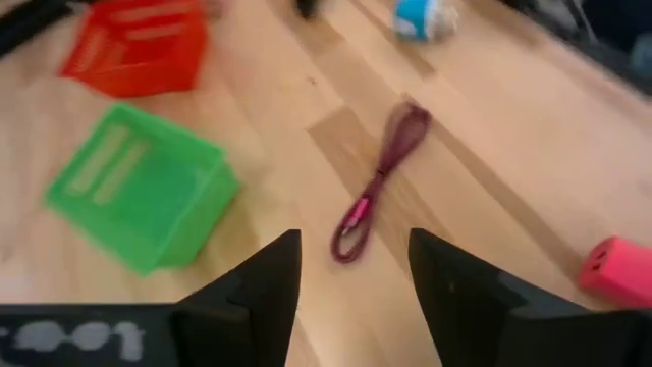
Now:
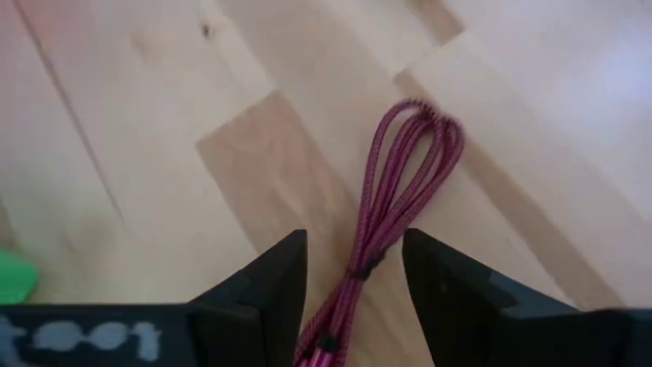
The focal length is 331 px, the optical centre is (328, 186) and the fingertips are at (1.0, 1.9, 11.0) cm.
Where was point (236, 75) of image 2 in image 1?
[327, 100]
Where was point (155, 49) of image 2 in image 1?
[288, 91]
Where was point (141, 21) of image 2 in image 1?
[281, 79]
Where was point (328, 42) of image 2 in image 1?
[370, 82]
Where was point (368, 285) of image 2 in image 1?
[386, 184]
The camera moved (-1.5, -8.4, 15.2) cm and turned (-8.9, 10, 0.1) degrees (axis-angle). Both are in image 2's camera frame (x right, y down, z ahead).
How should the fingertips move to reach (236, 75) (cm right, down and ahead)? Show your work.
In image 1: (327, 100)
Lens distortion: small
Corrected for the turn = (327, 100) rotated by (8.9, -10, -0.1) degrees = (267, 40)
Shift in y = 40 - 75 = -35 px
Pixels from centre = 40 - 186 = -146 px
Depth = (focal length * move down - pixels from centre * move ahead) / shift = (331 * (-8.4) - (-146) * 15.2) / (-35) = (-2780.4 - (-2219.2)) / (-35) = -561.2 / (-35) = 16.0 cm
Right of the camera = (x - centre x) * depth / focal length = (236 - 328) * 16.0 / 331 = -4.4 cm
Down from the camera = (y - centre y) * depth / focal length = (75 - 186) * 16.0 / 331 = -5.4 cm
Offset = (right, down, depth) - fingertips = (-4.4, -5.4, 16.0) - (1.0, 1.9, 11.0) = (-5.4, -7.3, 5.0) cm
Would closing now pinch that exact spot? no
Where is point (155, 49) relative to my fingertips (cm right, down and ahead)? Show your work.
In image 1: (288, 91)
Lens distortion: small
Corrected for the turn = (288, 91) rotated by (8.9, -10, -0.1) degrees = (223, 27)
Shift in x = 223 - 155 = 68 px
Pixels from centre = 223 - 328 = -105 px
Depth = (focal length * move right - pixels from centre * move ahead) / shift = (331 * (-1.5) - (-105) * 15.2) / 68 = (-496.5 - (-1596)) / 68 = 1099.5 / 68 = 16.2 cm
Right of the camera ≈ -8.6 cm
Down from the camera ≈ -6.8 cm
Offset = (right, down, depth) - fingertips = (-8.6, -6.8, 16.2) - (1.0, 1.9, 11.0) = (-9.6, -8.7, 5.2) cm
Would closing now pinch that exact spot? no
